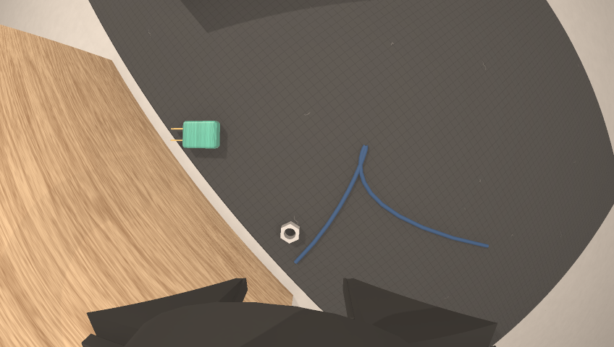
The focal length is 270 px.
distance from camera to the nut at <287, 237> = 29 centimetres.
nearer item, the spot at pixel <43, 238> vs the charger at <200, 134> = The charger at <200, 134>.
the spot at pixel <407, 136> z-depth = 27 centimetres.
